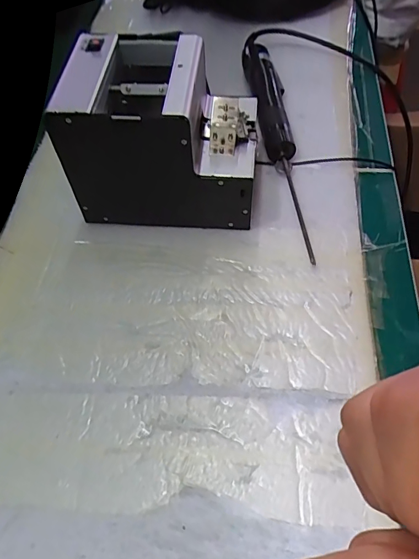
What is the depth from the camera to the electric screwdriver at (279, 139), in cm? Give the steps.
Edges: (252, 41), (315, 266)
Actual size parallel to the image plane ≈ 27.9 cm
Apparent size = sqrt((315 - 252)^2 + (266 - 41)^2) = 234 px
Focal length ≈ 430 px
Distance from the camera = focal length * actual size / apparent size = 430 * 27.9 / 234 = 51.3 cm
